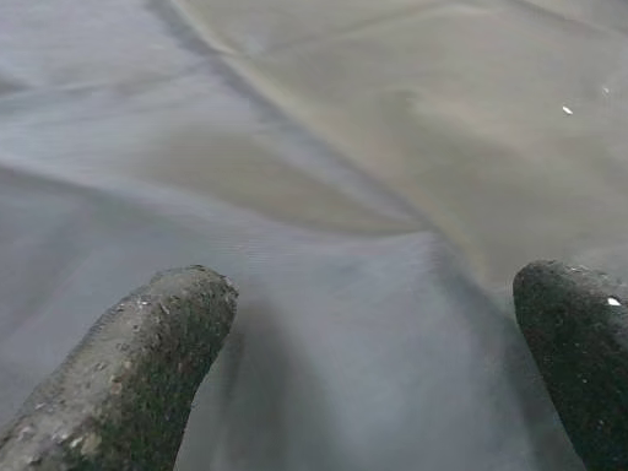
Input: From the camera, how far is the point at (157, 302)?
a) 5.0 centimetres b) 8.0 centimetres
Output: b)
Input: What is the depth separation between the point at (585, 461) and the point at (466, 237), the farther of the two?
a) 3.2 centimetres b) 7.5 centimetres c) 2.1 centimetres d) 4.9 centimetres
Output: b)
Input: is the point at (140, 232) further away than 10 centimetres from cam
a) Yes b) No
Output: a)
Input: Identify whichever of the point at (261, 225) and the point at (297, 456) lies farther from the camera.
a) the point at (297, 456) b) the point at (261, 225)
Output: b)
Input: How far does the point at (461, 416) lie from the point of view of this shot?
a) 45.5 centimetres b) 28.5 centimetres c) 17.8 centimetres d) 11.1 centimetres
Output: d)
